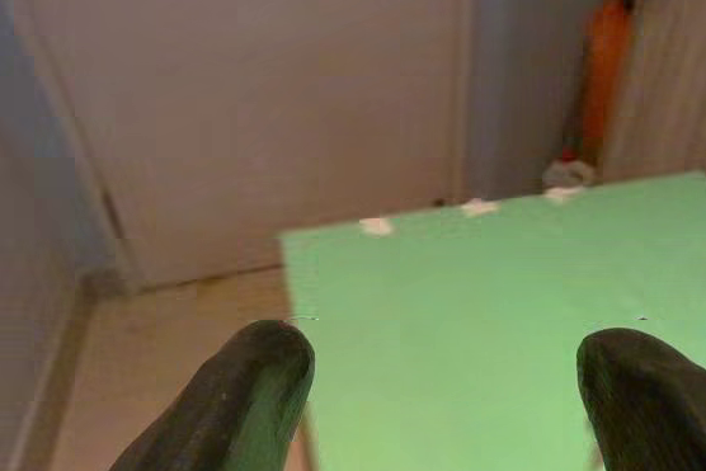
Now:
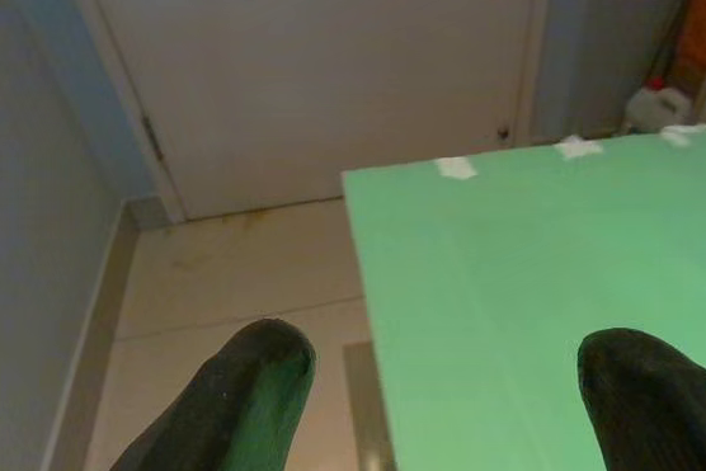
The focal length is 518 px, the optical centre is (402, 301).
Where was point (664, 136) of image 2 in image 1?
[547, 197]
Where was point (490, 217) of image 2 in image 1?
[403, 265]
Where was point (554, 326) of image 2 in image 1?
[448, 345]
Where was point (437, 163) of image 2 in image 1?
[361, 222]
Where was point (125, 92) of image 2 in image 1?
[87, 172]
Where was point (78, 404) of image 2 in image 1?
[28, 467]
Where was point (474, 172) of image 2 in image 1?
[390, 229]
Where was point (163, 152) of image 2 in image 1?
[121, 226]
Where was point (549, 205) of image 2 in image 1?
[451, 253]
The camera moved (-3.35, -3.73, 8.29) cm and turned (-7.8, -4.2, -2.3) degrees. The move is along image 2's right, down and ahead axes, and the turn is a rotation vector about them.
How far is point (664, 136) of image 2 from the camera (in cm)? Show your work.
Same point in image 1: (547, 197)
Lens distortion: small
Corrected for the turn = (547, 197) rotated by (7.8, 4.2, 2.3) degrees = (601, 125)
Disparity in x = 601 - 664 = -63 px
Pixels from centre = 601 - 402 = 199 px
Depth = (focal length * move right - pixels from centre * move ahead) / disparity = (518 * (-3.35) - 199 * 8.29) / (-63) = (-1735.3 - 1649.71) / (-63) = -3385.01 / (-63) = 53.7 cm
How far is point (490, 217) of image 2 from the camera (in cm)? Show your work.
Same point in image 1: (403, 265)
Lens distortion: small
Corrected for the turn = (403, 265) rotated by (7.8, 4.2, 2.3) degrees = (444, 194)
Disparity in x = 444 - 490 = -46 px
Pixels from centre = 444 - 402 = 42 px
Depth = (focal length * move right - pixels from centre * move ahead) / disparity = (518 * (-3.35) - 42 * 8.29) / (-46) = (-1735.3 - 348.18) / (-46) = -2083.48 / (-46) = 45.3 cm
